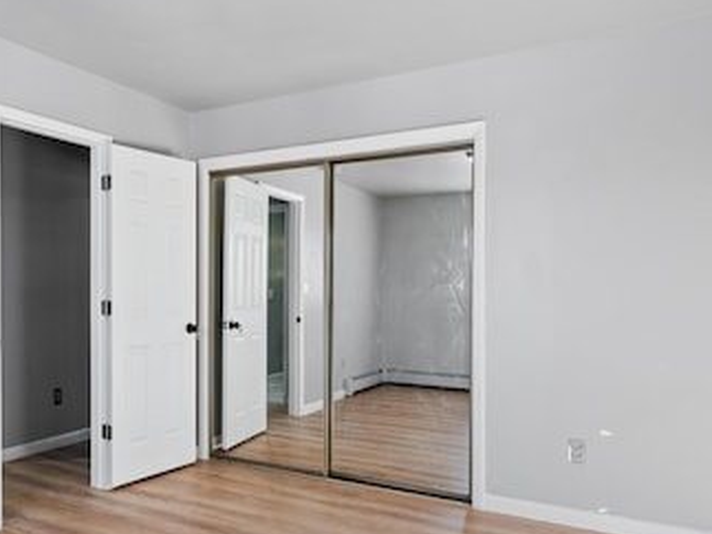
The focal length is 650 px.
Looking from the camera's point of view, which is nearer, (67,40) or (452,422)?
(67,40)

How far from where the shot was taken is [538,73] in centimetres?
372

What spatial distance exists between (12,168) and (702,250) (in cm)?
416

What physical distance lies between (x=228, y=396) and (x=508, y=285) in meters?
2.09

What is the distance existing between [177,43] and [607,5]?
202cm

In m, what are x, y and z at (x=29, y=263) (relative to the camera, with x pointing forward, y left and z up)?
(4.47, 2.41, 0.03)

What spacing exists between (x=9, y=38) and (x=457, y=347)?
3042 mm

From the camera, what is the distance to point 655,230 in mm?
3471

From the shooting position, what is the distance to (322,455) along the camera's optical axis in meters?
4.34

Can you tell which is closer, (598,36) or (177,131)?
(598,36)

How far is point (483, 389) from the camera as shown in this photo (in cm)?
374

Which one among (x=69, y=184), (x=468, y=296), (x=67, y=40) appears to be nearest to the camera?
(x=67, y=40)

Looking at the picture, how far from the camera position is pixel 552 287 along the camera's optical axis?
3.65m

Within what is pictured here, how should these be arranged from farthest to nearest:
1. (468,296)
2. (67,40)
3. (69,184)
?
(69,184), (468,296), (67,40)

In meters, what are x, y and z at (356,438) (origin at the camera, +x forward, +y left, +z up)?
(4.41, 0.03, -1.16)

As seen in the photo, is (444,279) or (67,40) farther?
(444,279)

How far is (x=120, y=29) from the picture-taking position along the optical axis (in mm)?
3114

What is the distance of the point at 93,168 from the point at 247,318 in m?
1.53

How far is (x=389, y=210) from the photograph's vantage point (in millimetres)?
4304

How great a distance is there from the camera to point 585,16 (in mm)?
3338

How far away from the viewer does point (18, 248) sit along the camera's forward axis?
14.4 feet

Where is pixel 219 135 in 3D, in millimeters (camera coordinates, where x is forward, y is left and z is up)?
(4559, 989, 925)

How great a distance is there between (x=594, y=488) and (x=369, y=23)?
2564 millimetres
